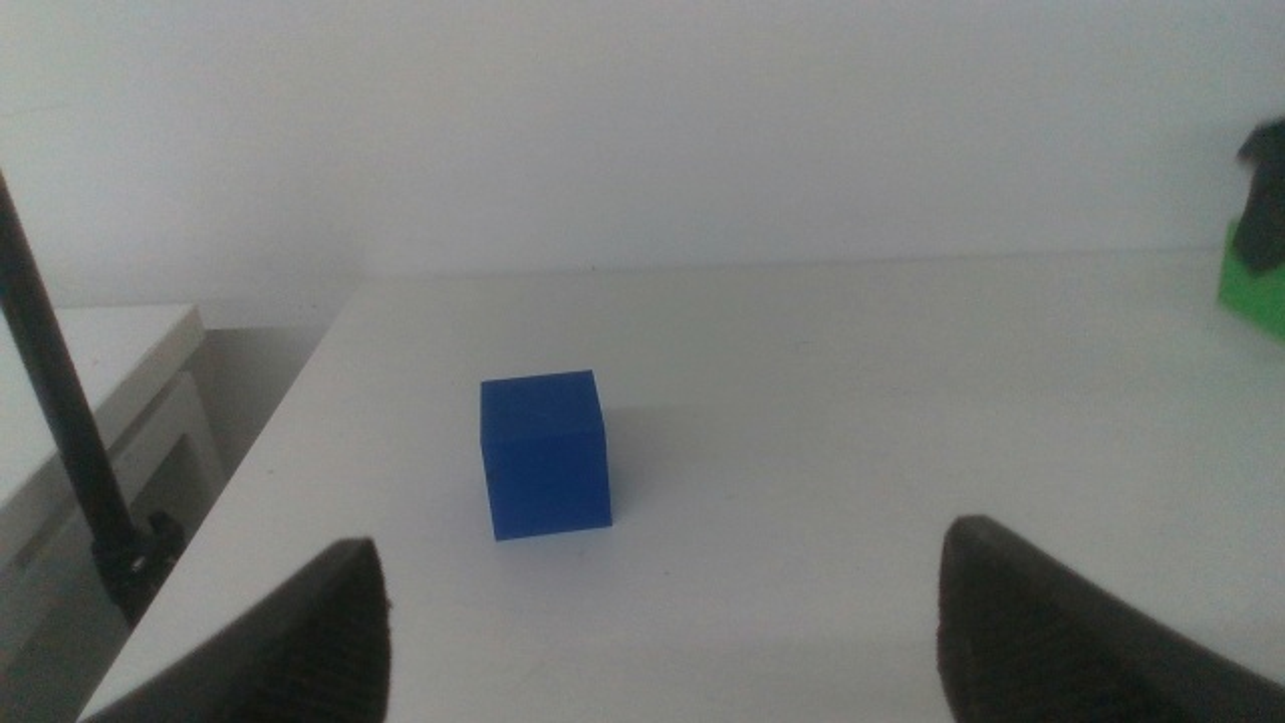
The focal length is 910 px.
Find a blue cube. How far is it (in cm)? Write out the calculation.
Pixel: (543, 412)
Edge pixels: (536, 376), (552, 531)
Span in the image = √((552 − 536)² + (531 − 376)²) = 156 px
Actual span ≈ 6.7 cm
Depth = focal length × actual span ÷ span in the image = 910 × 6.7 ÷ 156 = 39.1 cm
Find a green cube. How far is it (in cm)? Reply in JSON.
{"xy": [1251, 294], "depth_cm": 49.6}
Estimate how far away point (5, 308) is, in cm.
40.6
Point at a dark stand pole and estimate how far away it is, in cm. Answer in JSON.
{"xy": [135, 555], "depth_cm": 47.3}
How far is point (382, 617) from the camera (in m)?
0.117
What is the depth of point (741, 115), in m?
0.586
